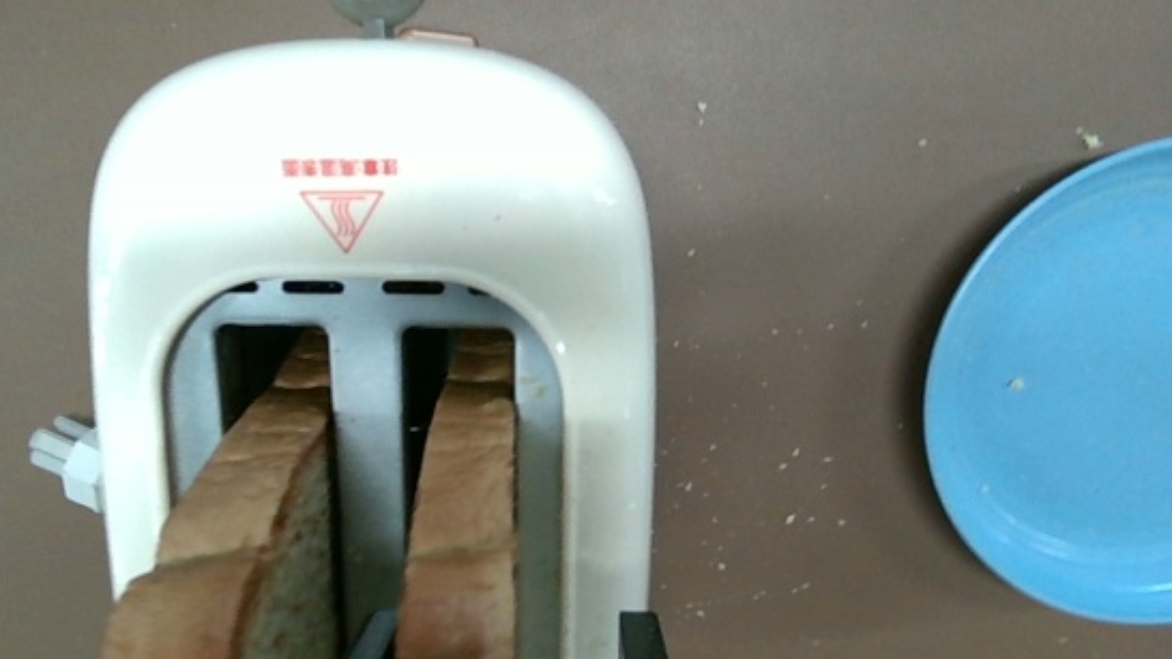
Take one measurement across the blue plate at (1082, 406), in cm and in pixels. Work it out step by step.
Real size ≈ 18.3 cm
Edges: (1083, 170), (1083, 614)
Size in the image = 614 - 170 = 444 px
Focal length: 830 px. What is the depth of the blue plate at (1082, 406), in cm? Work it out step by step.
Depth = focal length × real size / size in the image = 830 × 18.3 / 444 = 34.2 cm
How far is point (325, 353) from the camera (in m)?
0.217
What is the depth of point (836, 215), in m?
0.333
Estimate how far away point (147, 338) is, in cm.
18.0
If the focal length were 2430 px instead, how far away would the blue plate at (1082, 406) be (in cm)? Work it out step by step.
Depth = focal length × real size / size in the image = 2430 × 18.3 / 444 = 100.2 cm
